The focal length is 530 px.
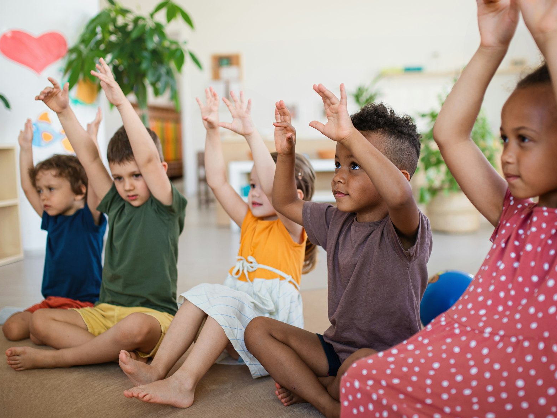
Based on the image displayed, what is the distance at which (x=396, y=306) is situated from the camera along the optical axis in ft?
3.73

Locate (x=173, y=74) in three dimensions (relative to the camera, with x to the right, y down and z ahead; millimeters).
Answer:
(-750, -960, 3852)

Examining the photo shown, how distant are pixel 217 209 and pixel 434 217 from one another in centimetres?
180

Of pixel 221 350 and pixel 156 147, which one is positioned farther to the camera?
pixel 156 147

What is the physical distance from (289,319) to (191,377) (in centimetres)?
33

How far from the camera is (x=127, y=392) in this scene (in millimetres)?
1166

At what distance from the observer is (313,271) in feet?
9.30

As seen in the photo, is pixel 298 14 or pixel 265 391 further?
pixel 298 14

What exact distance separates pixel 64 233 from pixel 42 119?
6.02ft

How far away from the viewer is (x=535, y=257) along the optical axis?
0.78 metres

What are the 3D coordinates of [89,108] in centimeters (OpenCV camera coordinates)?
(-127, -68, 366)

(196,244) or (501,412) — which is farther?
(196,244)

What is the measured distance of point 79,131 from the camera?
5.33ft

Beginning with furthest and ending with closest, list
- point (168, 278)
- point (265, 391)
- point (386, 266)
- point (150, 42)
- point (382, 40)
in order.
point (382, 40) > point (150, 42) > point (168, 278) > point (265, 391) > point (386, 266)

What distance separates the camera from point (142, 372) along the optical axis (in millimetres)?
1236

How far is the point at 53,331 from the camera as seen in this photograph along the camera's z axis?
5.14 ft

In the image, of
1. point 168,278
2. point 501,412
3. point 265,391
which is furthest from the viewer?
point 168,278

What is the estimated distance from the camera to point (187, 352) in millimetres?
1640

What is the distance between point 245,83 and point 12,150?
3.74 meters

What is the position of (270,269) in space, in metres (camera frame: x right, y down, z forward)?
(-0.02, 0.17, 1.50)

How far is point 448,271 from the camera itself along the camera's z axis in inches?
73.0

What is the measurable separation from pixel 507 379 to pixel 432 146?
3.55m

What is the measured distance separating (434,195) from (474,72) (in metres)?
3.28
